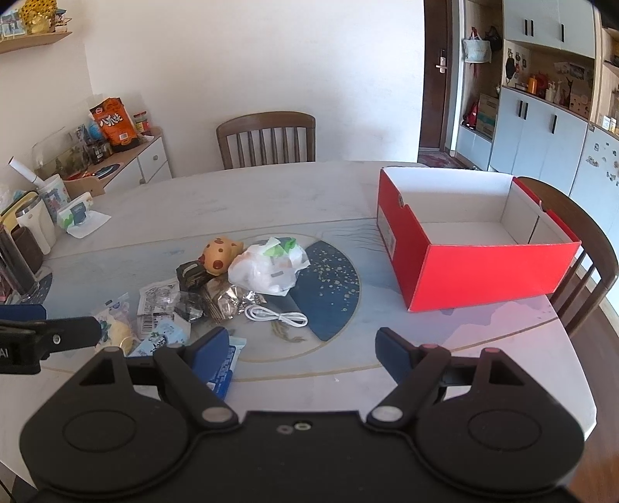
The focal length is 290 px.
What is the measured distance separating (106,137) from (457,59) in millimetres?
3184

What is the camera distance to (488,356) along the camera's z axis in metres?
0.075

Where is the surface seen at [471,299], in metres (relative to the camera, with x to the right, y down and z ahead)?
(0.224, 0.047, 0.337)

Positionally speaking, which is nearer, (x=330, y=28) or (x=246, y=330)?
(x=246, y=330)

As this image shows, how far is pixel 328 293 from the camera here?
38.7cm

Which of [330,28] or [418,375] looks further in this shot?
[330,28]

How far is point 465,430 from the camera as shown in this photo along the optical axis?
0.045 m

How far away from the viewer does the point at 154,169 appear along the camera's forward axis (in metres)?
1.128

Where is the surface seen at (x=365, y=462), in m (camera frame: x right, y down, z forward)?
(0.011, 0.036, 0.042)

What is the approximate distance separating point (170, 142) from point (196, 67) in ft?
1.311

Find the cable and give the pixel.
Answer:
(277,315)

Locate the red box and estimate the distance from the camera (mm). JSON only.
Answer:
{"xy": [475, 247], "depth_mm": 275}

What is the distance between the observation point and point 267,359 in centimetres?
31.4

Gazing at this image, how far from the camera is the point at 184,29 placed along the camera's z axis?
87.3 centimetres

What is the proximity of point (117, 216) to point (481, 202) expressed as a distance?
0.819 metres

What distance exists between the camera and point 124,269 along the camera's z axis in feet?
1.472

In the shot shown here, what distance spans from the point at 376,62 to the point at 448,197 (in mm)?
1019

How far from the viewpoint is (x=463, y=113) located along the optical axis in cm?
247.5
